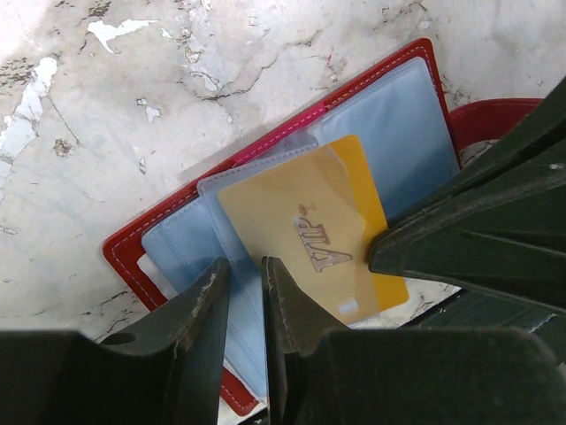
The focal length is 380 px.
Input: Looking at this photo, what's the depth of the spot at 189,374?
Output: about 5.9 centimeters
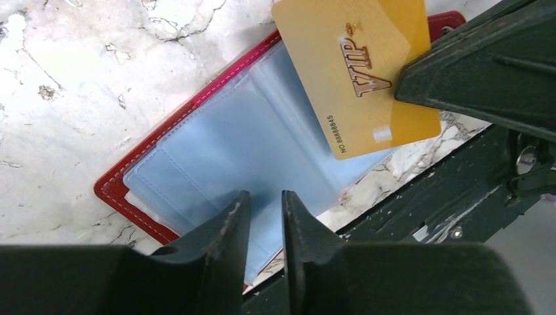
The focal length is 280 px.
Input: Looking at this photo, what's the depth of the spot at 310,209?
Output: about 17.2 centimeters
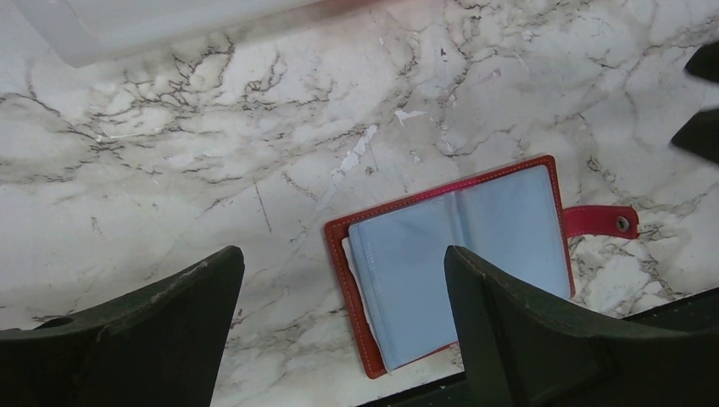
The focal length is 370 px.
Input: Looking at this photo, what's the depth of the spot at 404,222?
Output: about 22.0 centimeters
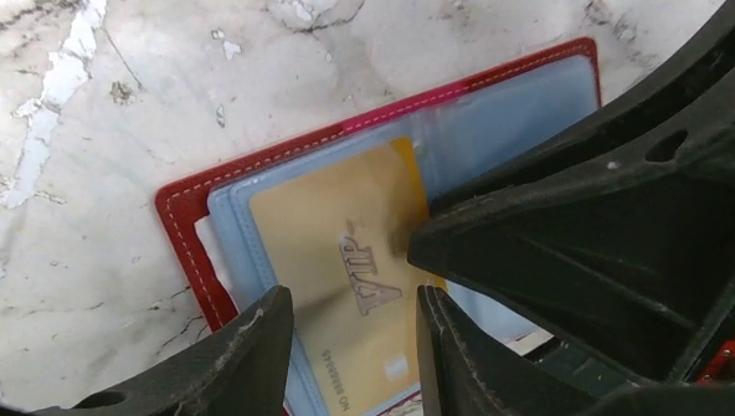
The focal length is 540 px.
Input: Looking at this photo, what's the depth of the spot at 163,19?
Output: about 14.1 centimeters
